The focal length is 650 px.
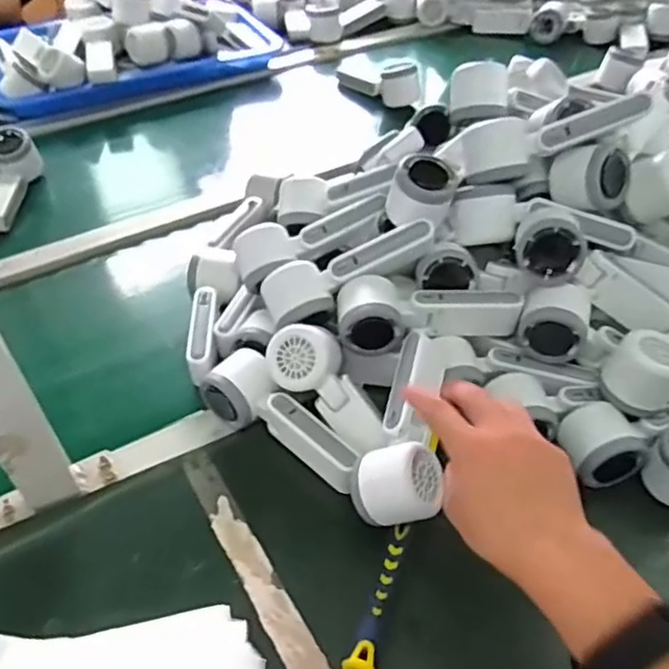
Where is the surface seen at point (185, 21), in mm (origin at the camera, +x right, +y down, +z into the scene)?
(-244, -505, 1104)

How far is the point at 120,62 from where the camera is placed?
110.8 centimetres

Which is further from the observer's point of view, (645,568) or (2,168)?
(2,168)

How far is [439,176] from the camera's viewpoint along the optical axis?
0.621 meters

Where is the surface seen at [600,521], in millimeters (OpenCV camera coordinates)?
(237, 168, 573)

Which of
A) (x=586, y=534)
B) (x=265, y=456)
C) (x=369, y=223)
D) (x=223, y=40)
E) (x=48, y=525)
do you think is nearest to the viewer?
(x=586, y=534)

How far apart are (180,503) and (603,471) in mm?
354

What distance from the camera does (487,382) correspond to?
58.9 cm

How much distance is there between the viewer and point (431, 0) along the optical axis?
1265mm

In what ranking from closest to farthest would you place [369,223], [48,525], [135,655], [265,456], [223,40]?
[135,655] → [48,525] → [265,456] → [369,223] → [223,40]

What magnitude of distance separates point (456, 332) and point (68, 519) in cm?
37.5

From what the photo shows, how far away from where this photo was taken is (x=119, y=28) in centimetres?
111.0

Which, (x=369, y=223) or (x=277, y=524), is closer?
(x=277, y=524)

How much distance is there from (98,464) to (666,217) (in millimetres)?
587

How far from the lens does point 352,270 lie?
23.52 inches

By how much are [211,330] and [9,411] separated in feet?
0.745

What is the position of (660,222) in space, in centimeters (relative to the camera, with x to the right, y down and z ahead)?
(32.7, -11.1, 67.1)

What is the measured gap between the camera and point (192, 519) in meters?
0.528

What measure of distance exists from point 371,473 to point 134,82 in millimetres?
846

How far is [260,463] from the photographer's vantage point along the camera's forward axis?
0.571m

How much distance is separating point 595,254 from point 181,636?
0.463 meters

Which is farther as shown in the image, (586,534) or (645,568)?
(645,568)

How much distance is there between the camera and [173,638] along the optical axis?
16.68 inches
